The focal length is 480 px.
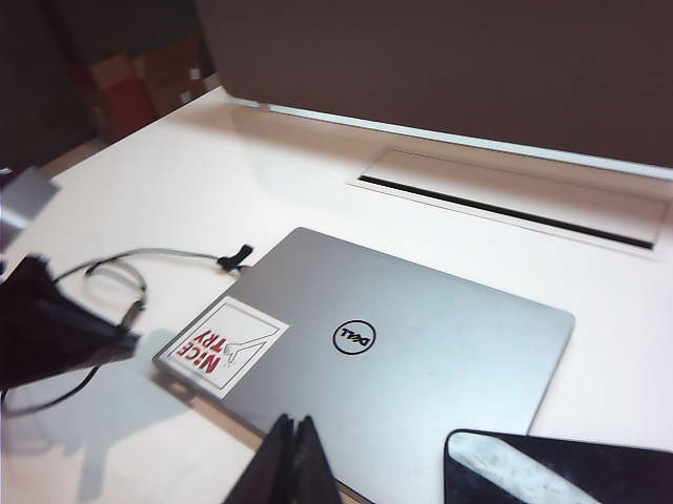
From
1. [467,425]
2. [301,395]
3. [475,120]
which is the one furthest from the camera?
[475,120]

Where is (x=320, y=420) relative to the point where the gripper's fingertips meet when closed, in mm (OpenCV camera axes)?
(-9, 98, 285)

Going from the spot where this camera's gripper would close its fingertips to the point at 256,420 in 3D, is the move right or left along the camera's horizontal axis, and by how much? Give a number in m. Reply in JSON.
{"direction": "left", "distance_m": 0.061}

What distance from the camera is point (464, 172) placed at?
0.661 metres

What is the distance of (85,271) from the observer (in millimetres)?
615

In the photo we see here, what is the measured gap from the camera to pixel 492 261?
51.7 cm

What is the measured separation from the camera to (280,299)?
19.40 inches

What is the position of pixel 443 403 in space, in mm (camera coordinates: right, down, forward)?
(79, 120, 376)

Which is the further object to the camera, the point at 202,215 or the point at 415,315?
the point at 202,215

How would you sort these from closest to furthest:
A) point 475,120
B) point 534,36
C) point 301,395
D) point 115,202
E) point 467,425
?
point 467,425 < point 301,395 < point 534,36 < point 475,120 < point 115,202

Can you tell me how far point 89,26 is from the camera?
8.315ft

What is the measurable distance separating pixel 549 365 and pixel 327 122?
0.600 m

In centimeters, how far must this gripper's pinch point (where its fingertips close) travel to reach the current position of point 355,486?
27.5

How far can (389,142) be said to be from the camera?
0.761 m

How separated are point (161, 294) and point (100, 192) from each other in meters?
0.318

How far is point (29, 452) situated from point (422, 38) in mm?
628

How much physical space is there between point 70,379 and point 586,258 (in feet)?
1.766

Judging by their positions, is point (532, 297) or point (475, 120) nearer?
point (532, 297)

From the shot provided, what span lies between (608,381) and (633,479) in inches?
3.58

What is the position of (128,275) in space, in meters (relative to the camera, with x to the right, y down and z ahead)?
(-0.265, 0.031, 0.596)

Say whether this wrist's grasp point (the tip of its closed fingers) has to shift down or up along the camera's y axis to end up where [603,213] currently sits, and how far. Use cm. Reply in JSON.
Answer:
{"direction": "up", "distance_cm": 7.9}

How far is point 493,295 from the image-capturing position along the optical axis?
45.3cm

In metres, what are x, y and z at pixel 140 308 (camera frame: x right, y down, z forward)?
(-0.230, 0.066, 0.546)

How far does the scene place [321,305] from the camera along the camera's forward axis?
47.7 centimetres

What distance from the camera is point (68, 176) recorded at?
839mm

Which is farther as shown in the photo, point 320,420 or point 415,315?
point 415,315

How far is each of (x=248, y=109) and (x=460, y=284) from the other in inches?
25.55
